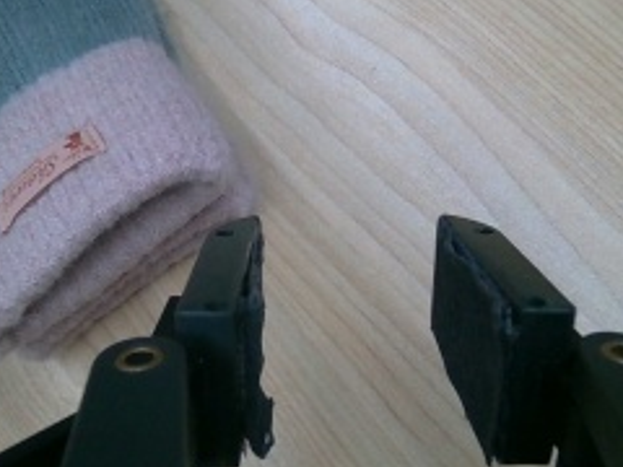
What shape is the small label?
It is a long, narrow rectangle.
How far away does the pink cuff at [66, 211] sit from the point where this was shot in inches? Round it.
5
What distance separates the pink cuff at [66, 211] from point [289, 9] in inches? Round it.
4
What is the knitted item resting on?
It is resting on a light surface with a wood-grain pattern.
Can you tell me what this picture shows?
A folded knitted item in teal and pinkish-lilac lies on a pale wood-grain surface, with the two dark jaws of an open gripper in the foreground.
